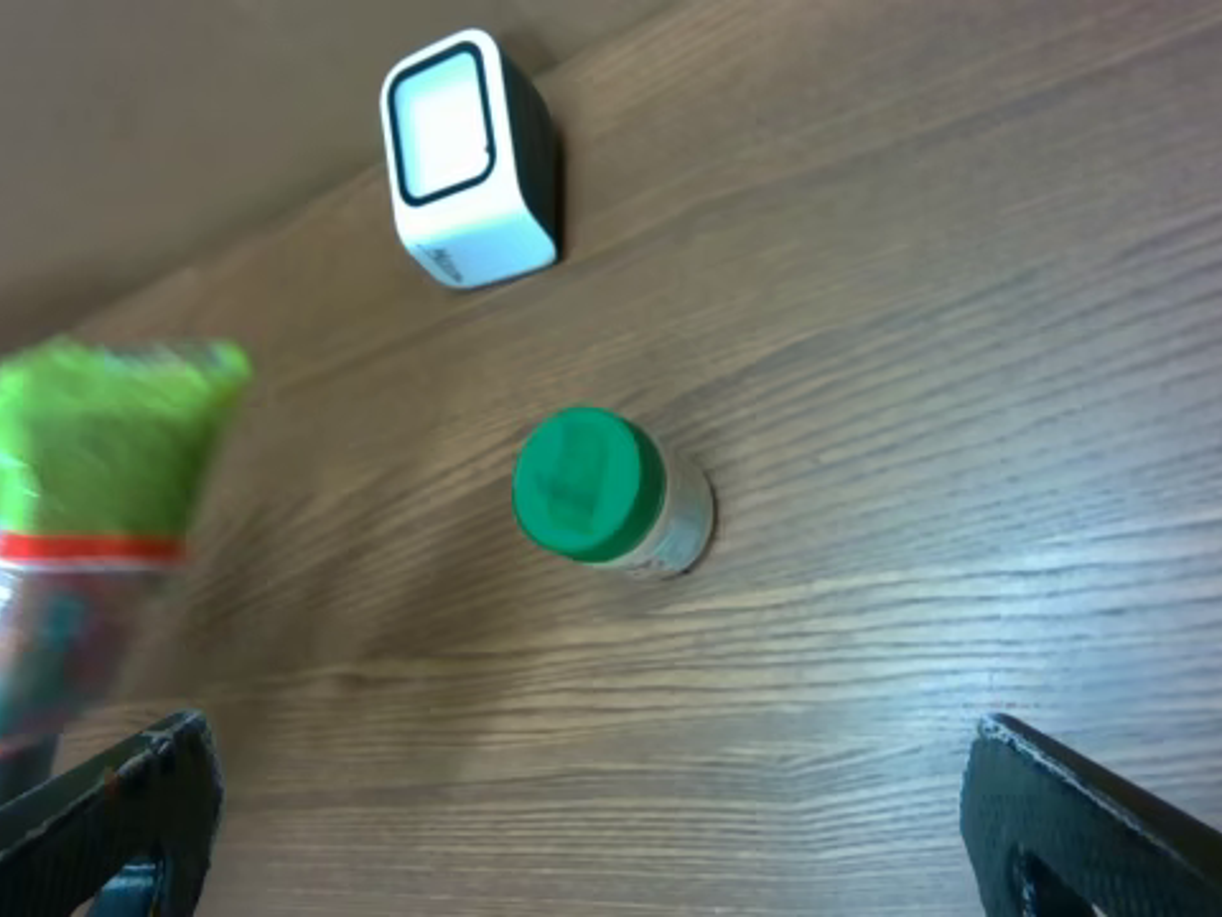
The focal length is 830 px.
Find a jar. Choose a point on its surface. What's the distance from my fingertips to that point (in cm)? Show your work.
Where the fingertips would meet: at (583, 758), depth: about 9.5 cm
Jar: at (612, 495), depth: about 34.3 cm
Forward = object depth - fingertip depth = 34.3 - 9.5 = 24.8 cm
Right of the fingertips: about 1.1 cm
Down from the fingertips: about -1.8 cm
Straight-line distance = sqrt(forward^2 + right^2 + down^2) = sqrt(24.8^2 + 1.1^2 + (-1.8)^2) = 24.9 cm
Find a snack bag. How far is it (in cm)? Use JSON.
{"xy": [52, 482], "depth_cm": 23.7}
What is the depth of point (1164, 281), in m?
0.336
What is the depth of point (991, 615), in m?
0.334
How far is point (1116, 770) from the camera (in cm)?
30.0
